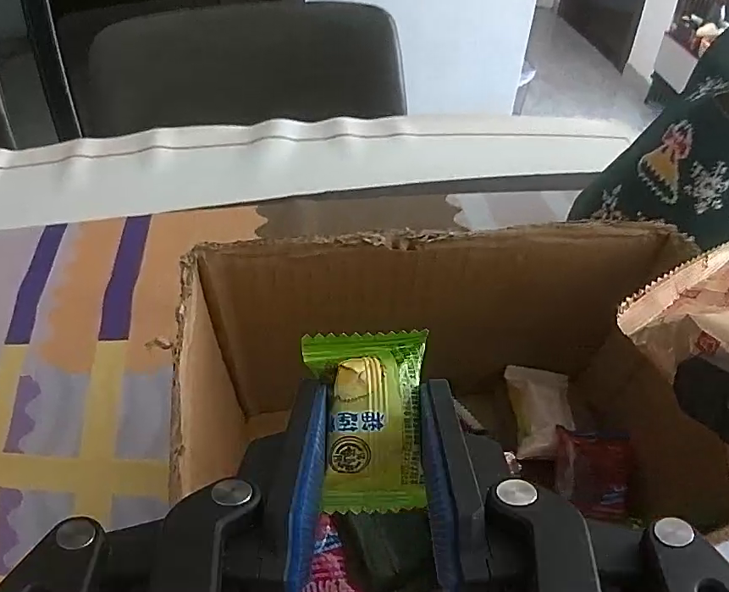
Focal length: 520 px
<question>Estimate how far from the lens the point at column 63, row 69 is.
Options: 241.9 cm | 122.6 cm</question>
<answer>122.6 cm</answer>
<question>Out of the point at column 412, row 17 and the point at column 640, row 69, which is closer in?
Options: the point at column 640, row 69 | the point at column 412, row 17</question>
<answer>the point at column 412, row 17</answer>
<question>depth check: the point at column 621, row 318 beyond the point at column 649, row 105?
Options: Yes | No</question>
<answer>No</answer>
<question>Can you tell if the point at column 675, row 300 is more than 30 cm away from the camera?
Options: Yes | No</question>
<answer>No</answer>
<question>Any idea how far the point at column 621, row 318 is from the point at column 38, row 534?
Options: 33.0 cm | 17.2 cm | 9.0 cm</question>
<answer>33.0 cm</answer>
